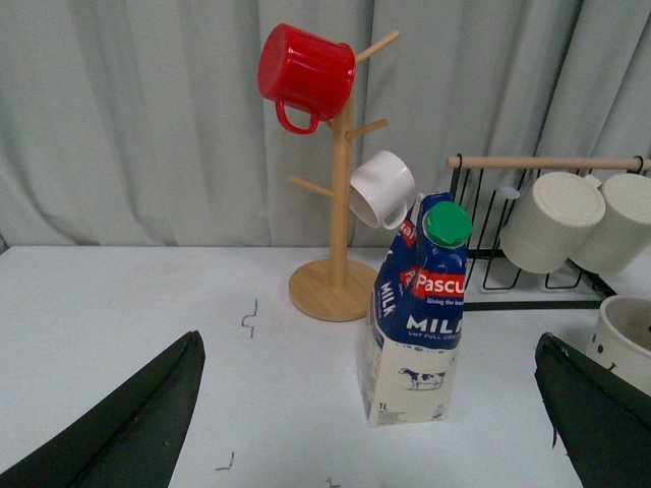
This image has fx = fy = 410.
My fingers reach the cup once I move 246 mm to the right, 168 mm down and 179 mm forward.
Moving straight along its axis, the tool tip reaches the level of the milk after 149 mm.
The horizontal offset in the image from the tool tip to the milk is 57 mm to the right.
